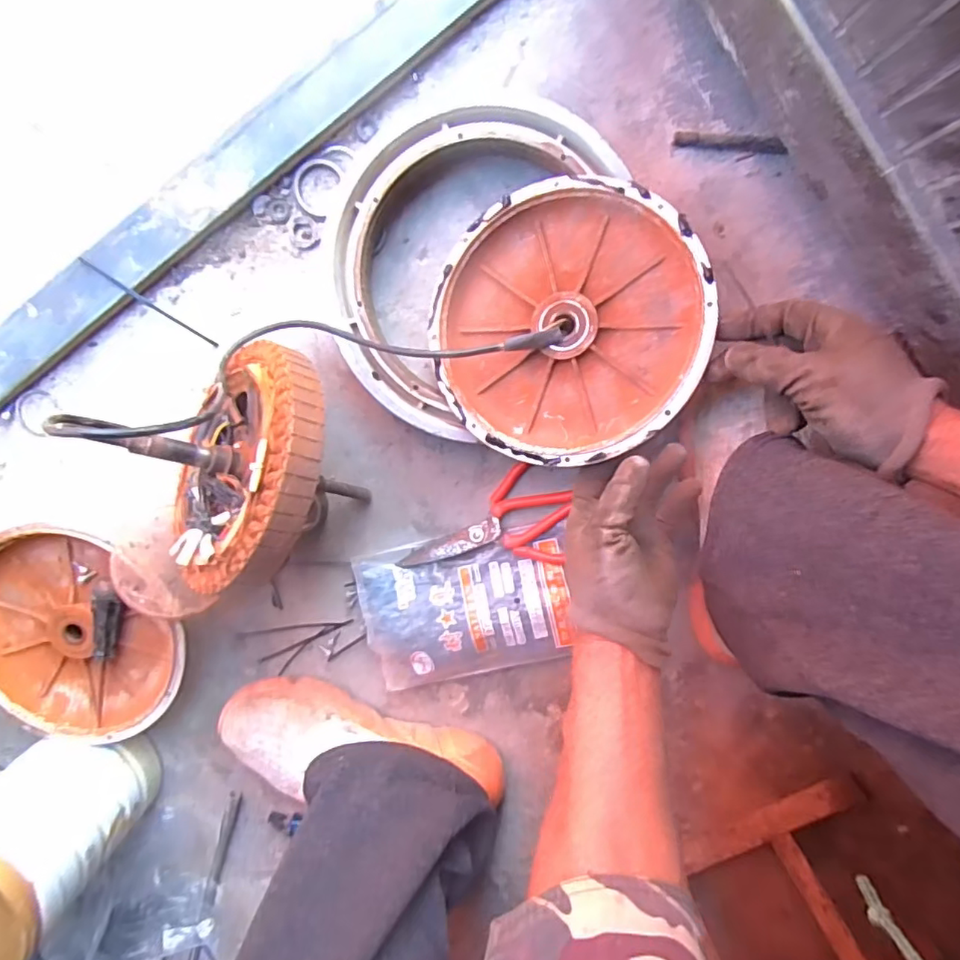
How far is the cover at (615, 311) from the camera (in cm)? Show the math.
Edge pixels: (578, 176), (576, 467)
Physical size: about 23.1 cm
Size in the image = sqrt((578 - 576)^2 + (467 - 176)^2) = 291 px
Focal length: about 570 px
Depth = focal length * physical size / size in the image = 570 * 23.1 / 291 = 45.2 cm
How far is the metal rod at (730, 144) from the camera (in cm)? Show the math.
Edge pixels: (672, 139), (787, 147)
Physical size: about 9.5 cm
Size in the image = sqrt((787 - 672)^2 + (147 - 139)^2) = 115 px
Depth = focal length * physical size / size in the image = 570 * 9.5 / 115 = 47.1 cm
